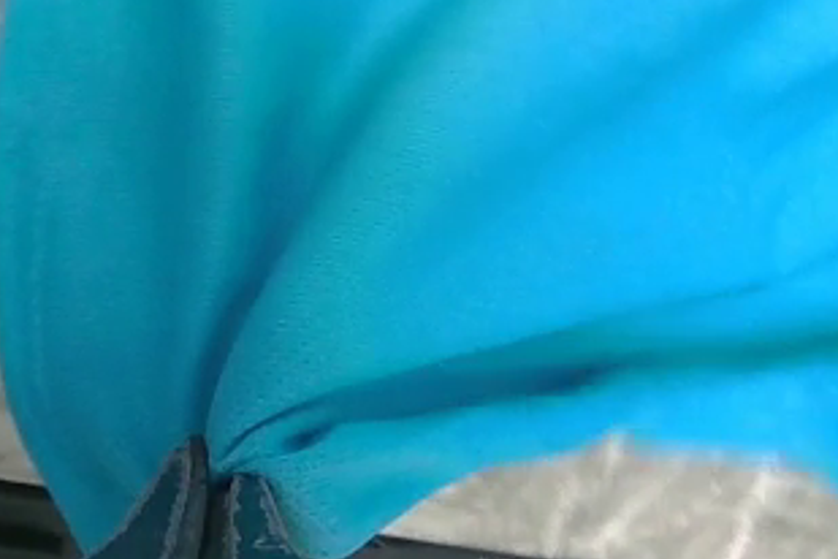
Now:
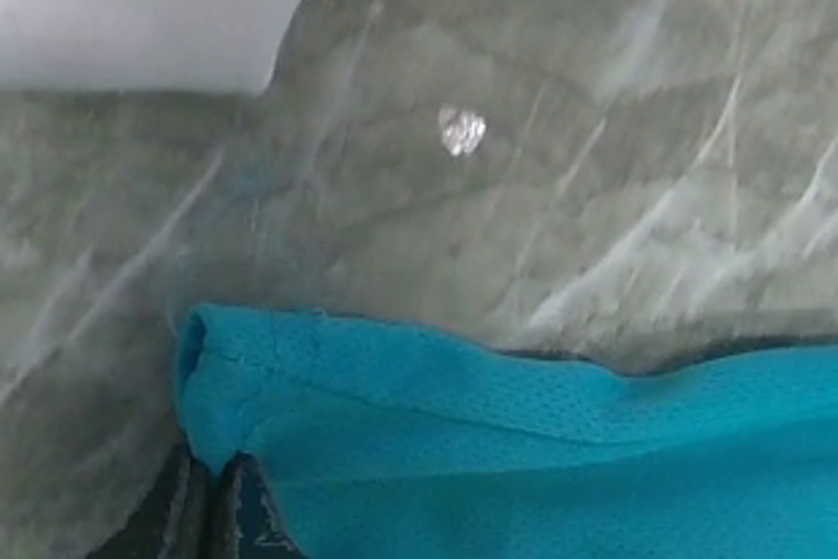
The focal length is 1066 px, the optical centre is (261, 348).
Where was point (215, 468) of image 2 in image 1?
on the gripper
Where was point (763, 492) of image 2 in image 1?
out of view
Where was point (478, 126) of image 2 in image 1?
out of view
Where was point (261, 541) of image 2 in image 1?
on the gripper
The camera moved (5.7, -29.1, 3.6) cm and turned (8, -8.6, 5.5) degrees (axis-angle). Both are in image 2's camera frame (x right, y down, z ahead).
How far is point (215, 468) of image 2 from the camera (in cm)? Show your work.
In image 1: it moves with the camera, so can't triangulate
Depth ≈ 13.8 cm
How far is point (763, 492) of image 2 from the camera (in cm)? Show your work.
In image 1: out of view, so can't triangulate
Depth ≈ 17.1 cm
